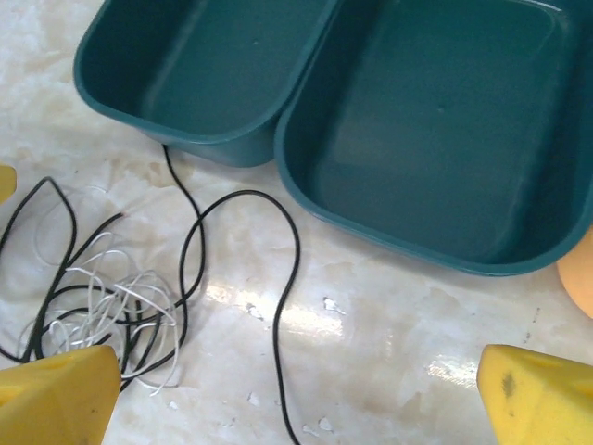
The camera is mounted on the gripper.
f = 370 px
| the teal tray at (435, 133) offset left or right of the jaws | right: 10 cm |
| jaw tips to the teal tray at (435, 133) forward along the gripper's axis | 19 cm |
